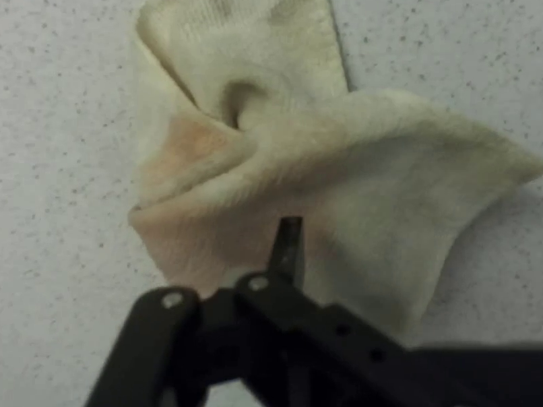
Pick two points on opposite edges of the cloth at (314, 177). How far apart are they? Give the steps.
True size ≈ 16.4 cm
Edges: (144, 6), (431, 295)
Size in the image = √((431 - 144)² + (295 - 6)²) = 407 px
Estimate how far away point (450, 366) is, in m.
0.090
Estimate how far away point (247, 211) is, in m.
0.182
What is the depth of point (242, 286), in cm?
11.4
